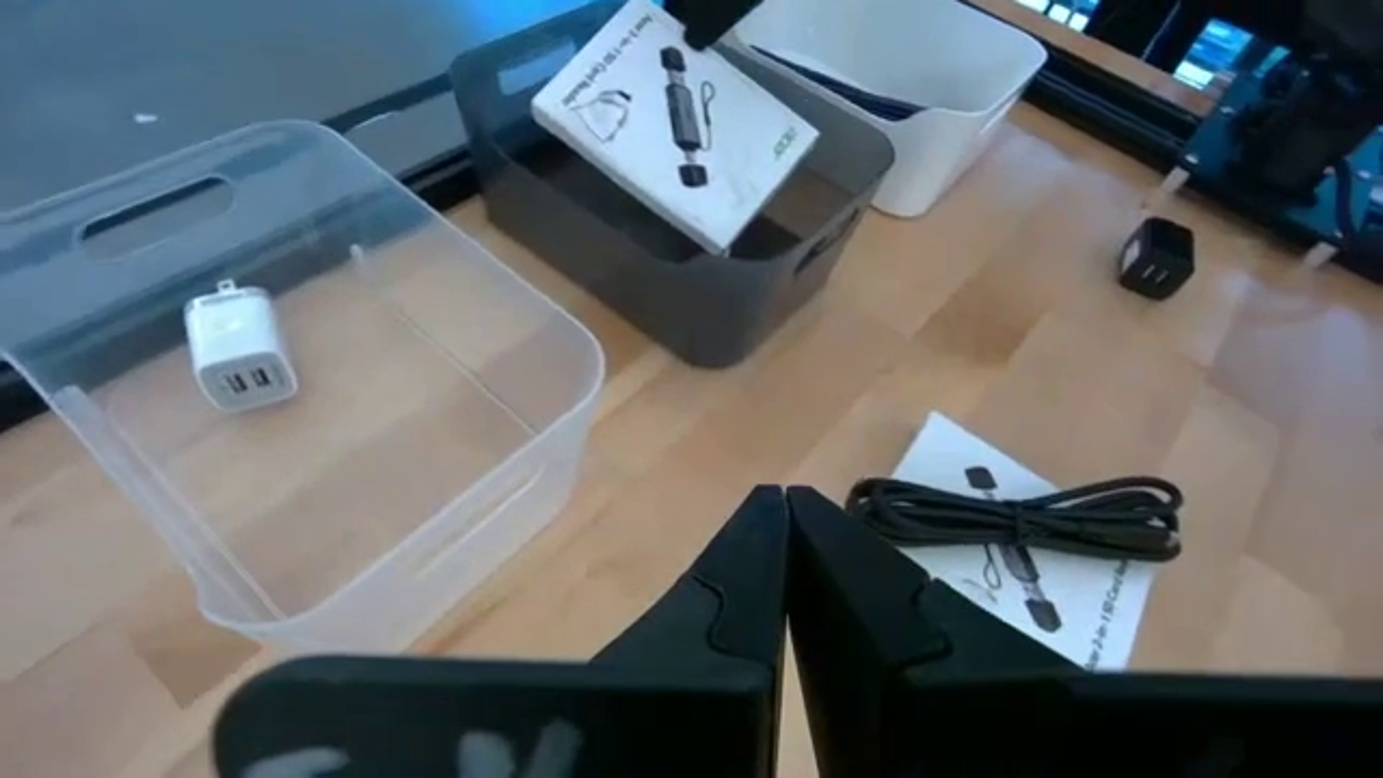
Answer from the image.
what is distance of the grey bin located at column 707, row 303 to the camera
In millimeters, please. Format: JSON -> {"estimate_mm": 309}
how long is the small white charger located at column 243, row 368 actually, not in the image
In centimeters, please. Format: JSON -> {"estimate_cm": 5.1}
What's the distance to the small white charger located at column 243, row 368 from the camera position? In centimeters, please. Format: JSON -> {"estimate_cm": 27.7}
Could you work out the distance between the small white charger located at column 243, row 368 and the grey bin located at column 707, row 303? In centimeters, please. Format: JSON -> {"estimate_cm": 19.1}
